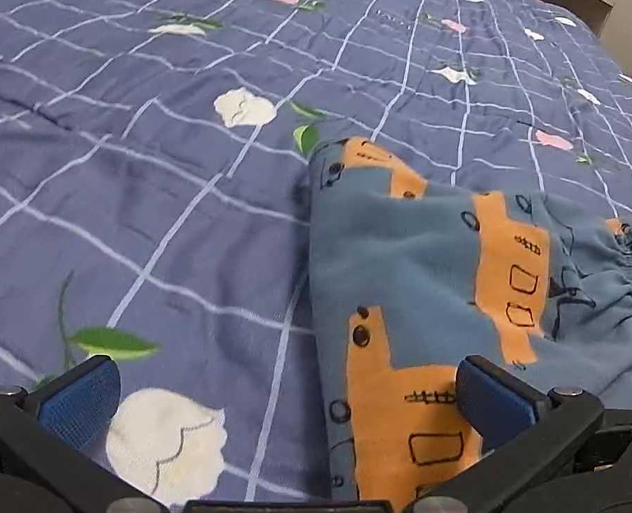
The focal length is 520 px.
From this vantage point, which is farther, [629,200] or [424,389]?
[629,200]

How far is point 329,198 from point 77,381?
0.154 metres

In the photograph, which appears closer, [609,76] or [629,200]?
[629,200]

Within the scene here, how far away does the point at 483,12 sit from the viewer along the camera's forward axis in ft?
2.753

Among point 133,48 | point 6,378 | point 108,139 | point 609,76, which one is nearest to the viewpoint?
point 6,378

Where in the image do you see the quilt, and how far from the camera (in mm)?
(3,186), 219 mm

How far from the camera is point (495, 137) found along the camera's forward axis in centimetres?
42.2

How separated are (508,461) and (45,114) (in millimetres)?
311

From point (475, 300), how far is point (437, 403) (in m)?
0.051

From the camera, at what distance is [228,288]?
0.737 feet

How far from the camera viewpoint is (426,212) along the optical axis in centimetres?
22.3

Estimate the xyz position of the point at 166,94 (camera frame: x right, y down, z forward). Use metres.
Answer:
(-0.098, -0.106, 0.324)

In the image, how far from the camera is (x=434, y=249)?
210mm

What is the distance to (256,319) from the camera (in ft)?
0.706

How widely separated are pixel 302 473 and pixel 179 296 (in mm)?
90

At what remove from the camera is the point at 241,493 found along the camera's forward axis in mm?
156

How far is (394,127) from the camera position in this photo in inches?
15.44

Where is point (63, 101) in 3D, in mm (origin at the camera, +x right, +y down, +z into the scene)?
(-161, -99, 299)
